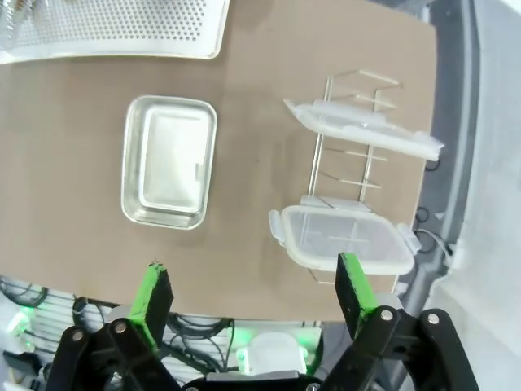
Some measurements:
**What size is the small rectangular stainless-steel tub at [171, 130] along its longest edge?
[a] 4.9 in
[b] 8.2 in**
[b] 8.2 in

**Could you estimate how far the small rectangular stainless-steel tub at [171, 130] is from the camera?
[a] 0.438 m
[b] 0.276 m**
[a] 0.438 m

